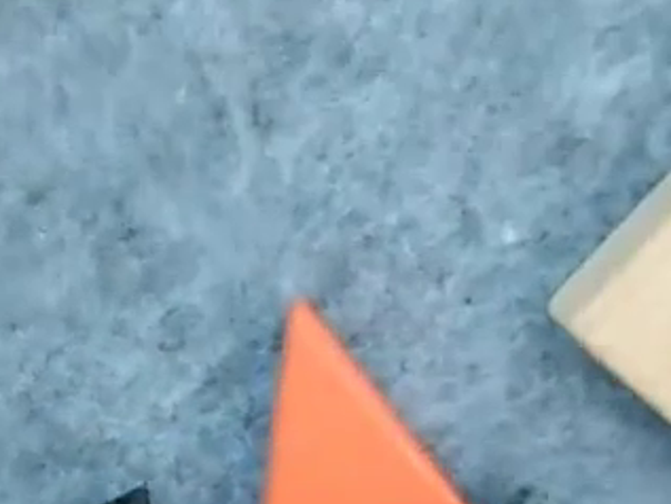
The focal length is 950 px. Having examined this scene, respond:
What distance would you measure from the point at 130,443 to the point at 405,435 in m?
0.033

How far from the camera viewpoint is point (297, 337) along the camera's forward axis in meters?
0.100

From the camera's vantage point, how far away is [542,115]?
4.04 inches

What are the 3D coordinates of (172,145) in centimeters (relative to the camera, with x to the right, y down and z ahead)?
(-1.7, -1.1, 10.0)

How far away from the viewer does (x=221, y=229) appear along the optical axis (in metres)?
0.104

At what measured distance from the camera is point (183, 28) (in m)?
0.097

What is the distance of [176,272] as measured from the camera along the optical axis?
105 millimetres

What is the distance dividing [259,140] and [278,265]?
14 millimetres

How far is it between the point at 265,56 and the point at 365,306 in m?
0.029

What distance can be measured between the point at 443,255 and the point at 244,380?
26 millimetres

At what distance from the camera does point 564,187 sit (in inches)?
4.13

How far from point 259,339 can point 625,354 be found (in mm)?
39

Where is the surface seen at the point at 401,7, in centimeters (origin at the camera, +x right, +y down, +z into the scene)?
(0.6, -2.4, 9.8)

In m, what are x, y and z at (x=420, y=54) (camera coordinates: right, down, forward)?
(0.008, -0.020, 0.100)

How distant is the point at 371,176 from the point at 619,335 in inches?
1.19

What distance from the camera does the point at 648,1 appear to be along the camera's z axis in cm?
10.0

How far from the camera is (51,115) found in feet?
0.323

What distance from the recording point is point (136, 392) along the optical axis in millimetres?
109
